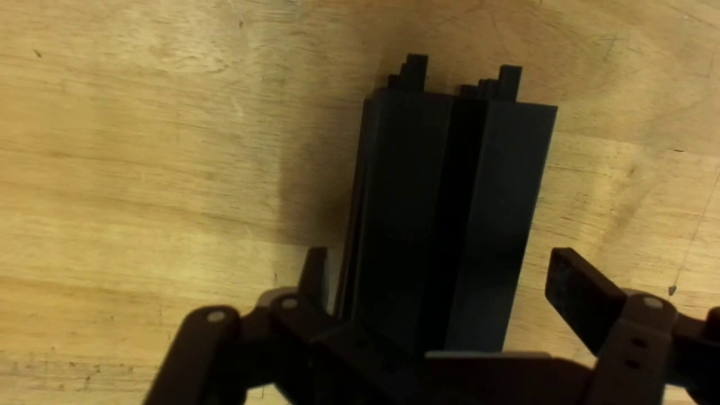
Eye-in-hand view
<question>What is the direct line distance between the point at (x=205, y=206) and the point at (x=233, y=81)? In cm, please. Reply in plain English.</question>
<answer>6.2 centimetres or so.</answer>
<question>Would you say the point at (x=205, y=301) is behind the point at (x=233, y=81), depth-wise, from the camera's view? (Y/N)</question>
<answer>Y</answer>
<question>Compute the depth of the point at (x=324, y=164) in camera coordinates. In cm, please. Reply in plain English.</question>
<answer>About 20.3 centimetres from the camera.</answer>
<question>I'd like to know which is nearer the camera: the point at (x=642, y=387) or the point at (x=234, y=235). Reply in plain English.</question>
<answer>the point at (x=642, y=387)</answer>
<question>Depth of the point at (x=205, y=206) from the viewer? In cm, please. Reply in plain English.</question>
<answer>Approximately 20.4 centimetres.</answer>
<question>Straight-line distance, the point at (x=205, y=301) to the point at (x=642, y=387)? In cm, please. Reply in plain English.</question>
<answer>Roughly 19.7 centimetres in a straight line.</answer>
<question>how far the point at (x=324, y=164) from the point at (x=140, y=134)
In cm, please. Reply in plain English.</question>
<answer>Just about 8.6 centimetres.</answer>
